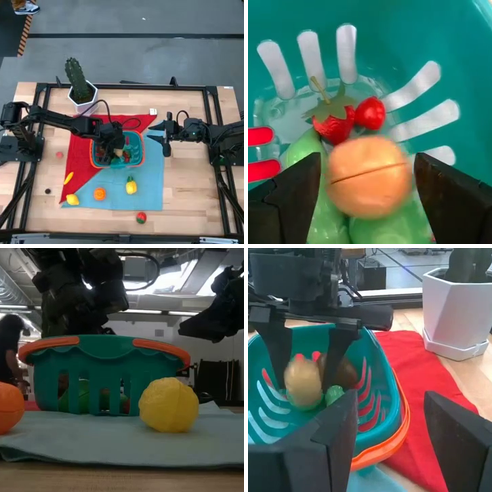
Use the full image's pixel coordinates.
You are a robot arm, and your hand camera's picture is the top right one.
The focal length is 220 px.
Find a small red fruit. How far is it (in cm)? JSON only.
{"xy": [368, 113], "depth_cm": 16.1}
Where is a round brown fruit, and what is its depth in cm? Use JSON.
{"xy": [368, 177], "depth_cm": 10.5}
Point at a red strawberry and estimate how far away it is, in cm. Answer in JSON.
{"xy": [332, 127], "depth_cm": 14.6}
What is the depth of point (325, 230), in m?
0.126
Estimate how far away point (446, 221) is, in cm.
7.6
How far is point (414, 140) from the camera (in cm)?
17.1
